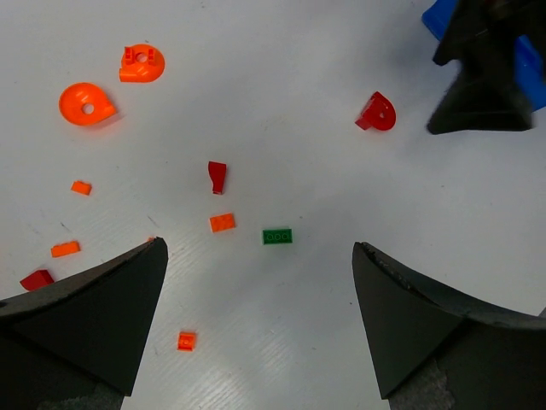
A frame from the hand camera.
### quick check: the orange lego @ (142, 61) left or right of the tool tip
left

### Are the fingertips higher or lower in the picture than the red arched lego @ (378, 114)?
lower

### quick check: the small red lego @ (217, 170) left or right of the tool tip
left

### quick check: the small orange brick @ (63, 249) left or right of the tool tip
left

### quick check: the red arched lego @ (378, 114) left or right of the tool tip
right

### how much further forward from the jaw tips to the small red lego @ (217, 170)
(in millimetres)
176 millimetres

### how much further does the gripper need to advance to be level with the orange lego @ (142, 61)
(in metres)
0.281 metres

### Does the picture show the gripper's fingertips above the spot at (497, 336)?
yes

